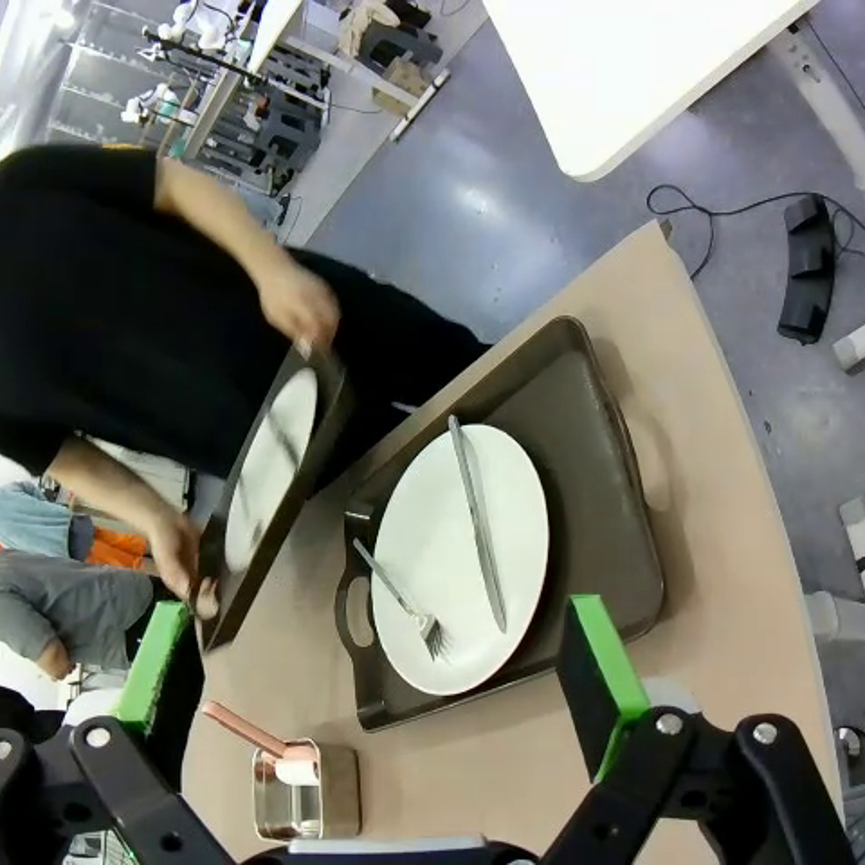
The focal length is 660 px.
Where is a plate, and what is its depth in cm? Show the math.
Location: (424, 548)
Edge pixels: (447, 693), (474, 426)
Span in pixels = √((474 − 447)² + (693 − 426)²) = 268 px
Real span ≈ 25.3 cm
Depth = focal length × real span / span in pixels = 660 × 25.3 / 268 = 62.3 cm
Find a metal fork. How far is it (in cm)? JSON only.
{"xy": [429, 626], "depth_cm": 61.9}
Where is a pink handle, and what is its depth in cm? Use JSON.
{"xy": [220, 710], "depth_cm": 71.0}
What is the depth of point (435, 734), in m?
0.595
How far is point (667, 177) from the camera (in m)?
1.619
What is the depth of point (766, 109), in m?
1.353
